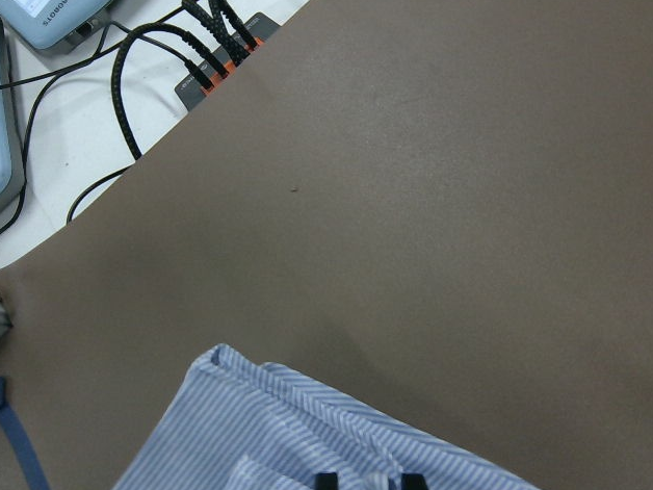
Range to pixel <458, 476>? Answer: approx. 169 mm
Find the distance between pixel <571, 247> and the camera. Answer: approx. 192 mm
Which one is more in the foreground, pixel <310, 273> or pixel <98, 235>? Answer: pixel <310, 273>
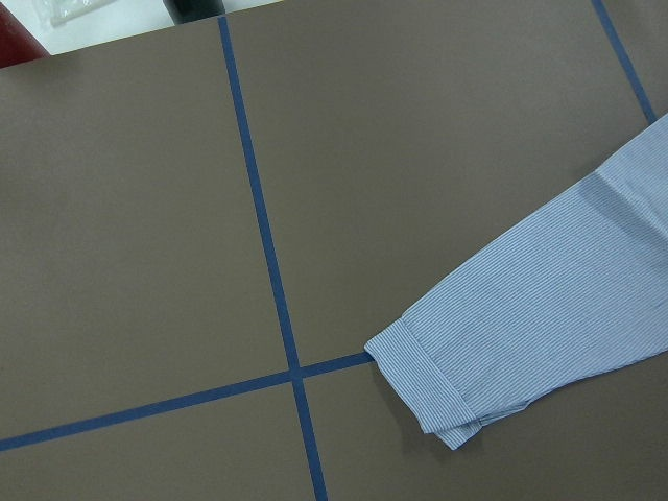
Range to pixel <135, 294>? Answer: approx. 463 mm
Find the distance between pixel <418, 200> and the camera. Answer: approx. 473 mm
